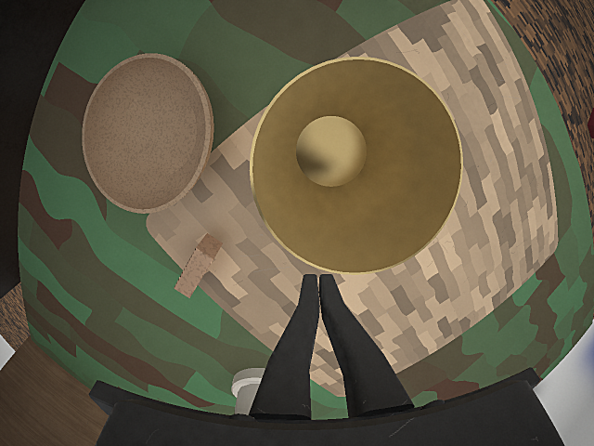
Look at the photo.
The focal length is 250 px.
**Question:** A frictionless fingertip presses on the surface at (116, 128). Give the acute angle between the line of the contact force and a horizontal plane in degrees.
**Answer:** 55 degrees

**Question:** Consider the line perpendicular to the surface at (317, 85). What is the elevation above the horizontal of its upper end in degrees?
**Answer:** 8 degrees

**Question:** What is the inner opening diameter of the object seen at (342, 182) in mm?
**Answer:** 97 mm

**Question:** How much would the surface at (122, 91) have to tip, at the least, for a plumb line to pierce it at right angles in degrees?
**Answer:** 47 degrees

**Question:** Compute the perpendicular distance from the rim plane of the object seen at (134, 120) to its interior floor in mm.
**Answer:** 32 mm

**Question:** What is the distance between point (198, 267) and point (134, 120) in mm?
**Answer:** 145 mm

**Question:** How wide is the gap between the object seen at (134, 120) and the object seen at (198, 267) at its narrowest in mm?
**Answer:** 41 mm

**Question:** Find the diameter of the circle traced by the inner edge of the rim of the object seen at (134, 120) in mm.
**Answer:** 120 mm

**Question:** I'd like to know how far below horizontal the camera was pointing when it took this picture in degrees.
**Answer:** 69 degrees

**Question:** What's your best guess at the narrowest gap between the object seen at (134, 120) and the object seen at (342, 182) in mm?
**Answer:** 50 mm

